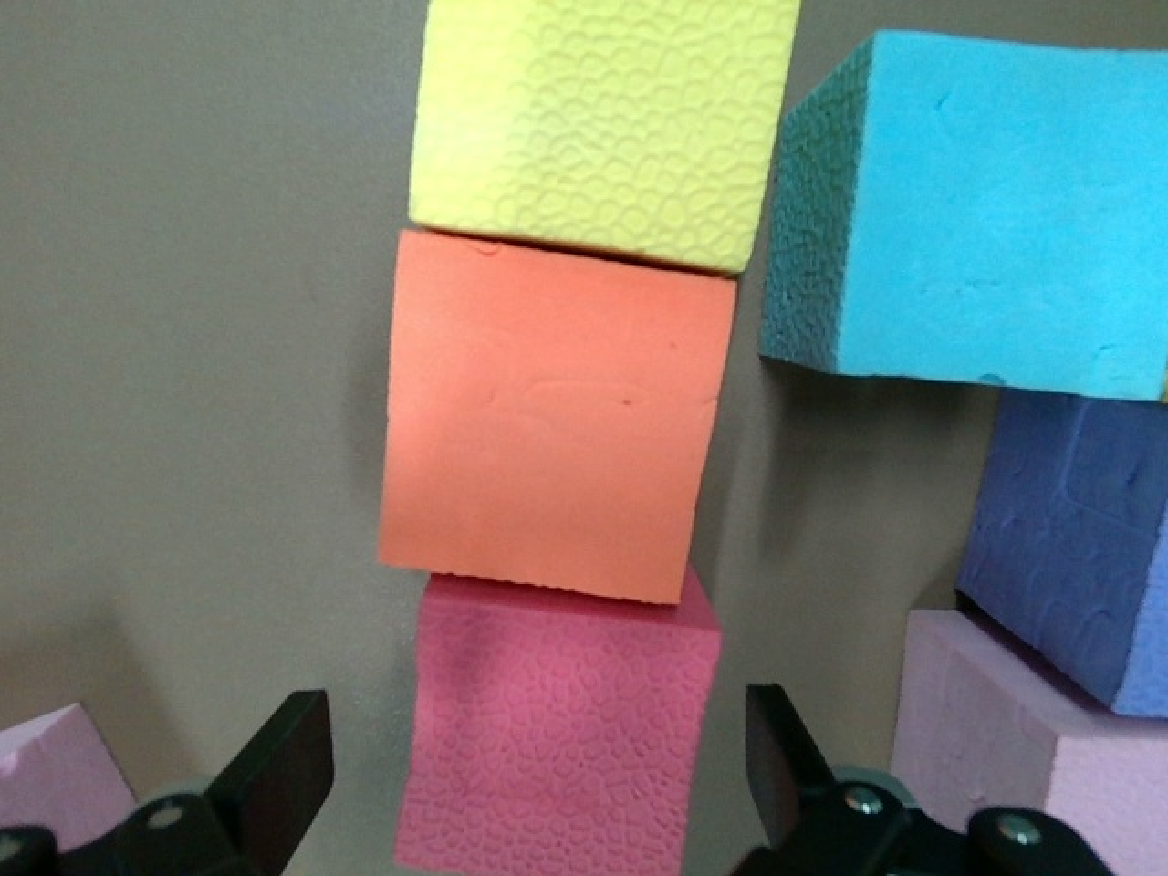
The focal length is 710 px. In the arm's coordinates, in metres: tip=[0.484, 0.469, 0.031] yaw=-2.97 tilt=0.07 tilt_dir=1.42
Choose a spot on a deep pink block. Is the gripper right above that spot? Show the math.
Deep pink block: at (561, 701)
Going straight down, the gripper lands at: (541, 698)
Error right in the picture ≈ 0.006 m
Error up in the picture ≈ 0.019 m
Picture right, in the arm's axes = (cos(yaw), sin(yaw)) = (cos(-2.97), sin(-2.97)) = (-0.985, -0.171)
Picture up, in the arm's axes = (-sin(yaw), cos(yaw)) = (0.171, -0.985)
Move = error right · picture right + error up · picture up = 0.006 · (-0.985, -0.171) + 0.019 · (0.171, -0.985) = (-0.003, -0.020) m
Goal = tip + move = (0.484, 0.469) + (-0.003, -0.020) = (0.481, 0.449) m
Distance to move = √((-0.003)² + (-0.020)²) = 0.02022 m
Lined up (within 0.02 m)? 0.02022 ≥ 0.02, so no
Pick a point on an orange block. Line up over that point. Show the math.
Orange block: at (557, 375)
Going straight down, the gripper lands at: (541, 698)
Error right in the picture ≈ 0.007 m
Error up in the picture ≈ 0.078 m
Picture right, in the arm's axes = (cos(yaw), sin(yaw)) = (cos(-2.97), sin(-2.97)) = (-0.985, -0.171)
Picture up, in the arm's axes = (-sin(yaw), cos(yaw)) = (0.171, -0.985)
Move = error right · picture right + error up · picture up = 0.007 · (-0.985, -0.171) + 0.078 · (0.171, -0.985) = (0.006, -0.078) m
Goal = tip + move = (0.484, 0.469) + (0.006, -0.078) = (0.490, 0.391) m
Distance to move = √(0.006² + (-0.078)²) = 0.078 m
Lined up already (within 0.02 m)? 0.078 ≥ 0.02, so no
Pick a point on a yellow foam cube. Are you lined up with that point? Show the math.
Yellow foam cube: at (606, 126)
Going straight down, the gripper lands at: (541, 698)
Error right in the picture ≈ 0.015 m
Error up in the picture ≈ 0.116 m
Picture right, in the arm's axes = (cos(yaw), sin(yaw)) = (cos(-2.97), sin(-2.97)) = (-0.985, -0.171)
Picture up, in the arm's axes = (-sin(yaw), cos(yaw)) = (0.171, -0.985)
Move = error right · picture right + error up · picture up = 0.015 · (-0.985, -0.171) + 0.116 · (0.171, -0.985) = (0.005, -0.117) m
Goal = tip + move = (0.484, 0.469) + (0.005, -0.117) = (0.489, 0.352) m
Distance to move = √(0.005² + (-0.117)²) = 0.117 m
Lined up (within 0.02 m)? 0.117 ≥ 0.02, so no
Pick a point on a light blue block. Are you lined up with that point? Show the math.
Light blue block: at (971, 232)
Going straight down, the gripper lands at: (541, 698)
Error right in the picture ≈ 0.079 m
Error up in the picture ≈ 0.101 m
Picture right, in the arm's axes = (cos(yaw), sin(yaw)) = (cos(-2.97), sin(-2.97)) = (-0.985, -0.171)
Picture up, in the arm's axes = (-sin(yaw), cos(yaw)) = (0.171, -0.985)
Move = error right · picture right + error up · picture up = 0.079 · (-0.985, -0.171) + 0.101 · (0.171, -0.985) = (-0.061, -0.113) m
Goal = tip + move = (0.484, 0.469) + (-0.061, -0.113) = (0.423, 0.356) m
Distance to move = √((-0.061)² + (-0.113)²) = 0.128 m
Lined up (within 0.02 m)? 0.128 ≥ 0.02, so no
